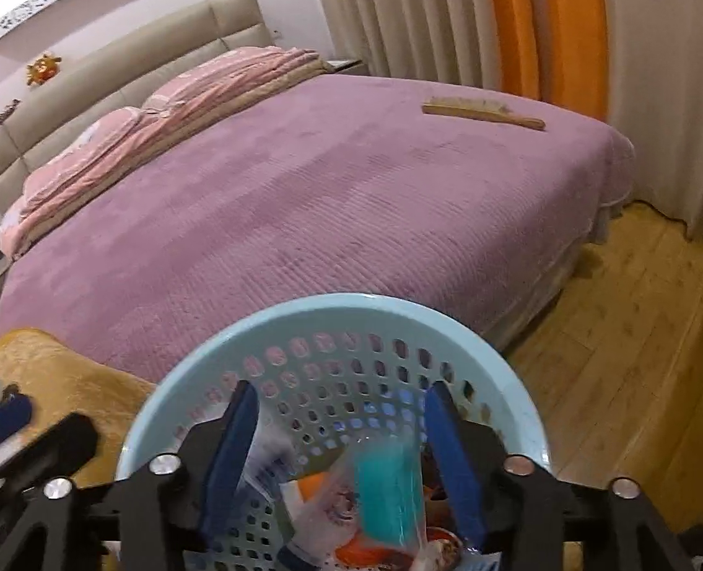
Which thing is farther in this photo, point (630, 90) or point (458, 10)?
point (458, 10)

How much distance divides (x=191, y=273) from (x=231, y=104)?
112.4 centimetres

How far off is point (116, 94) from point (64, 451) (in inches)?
84.89

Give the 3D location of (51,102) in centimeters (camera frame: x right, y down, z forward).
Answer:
(-154.8, -97.3, 134.4)

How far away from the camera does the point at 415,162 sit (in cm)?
74.6

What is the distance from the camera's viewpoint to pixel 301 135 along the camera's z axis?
102.4 cm

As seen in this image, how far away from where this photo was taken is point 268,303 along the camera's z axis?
0.543 m

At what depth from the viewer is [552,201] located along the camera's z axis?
650 mm

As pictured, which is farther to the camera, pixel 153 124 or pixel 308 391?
pixel 153 124

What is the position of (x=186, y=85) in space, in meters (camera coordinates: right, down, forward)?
(-0.719, -0.888, 1.397)

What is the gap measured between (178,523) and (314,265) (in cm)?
52.2

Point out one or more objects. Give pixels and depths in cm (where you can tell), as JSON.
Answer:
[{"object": "purple cover", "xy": [345, 195], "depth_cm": 71.2}, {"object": "wooden brush", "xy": [481, 110], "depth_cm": 83.9}, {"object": "blurred teal-filled plastic bag", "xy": [388, 491]}]

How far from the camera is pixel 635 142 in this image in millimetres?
1101

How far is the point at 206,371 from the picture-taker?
26.4 centimetres

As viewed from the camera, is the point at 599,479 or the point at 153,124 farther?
the point at 153,124

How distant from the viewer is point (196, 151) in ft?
4.000

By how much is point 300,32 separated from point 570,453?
103.84 inches

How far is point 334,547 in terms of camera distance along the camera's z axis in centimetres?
29.5
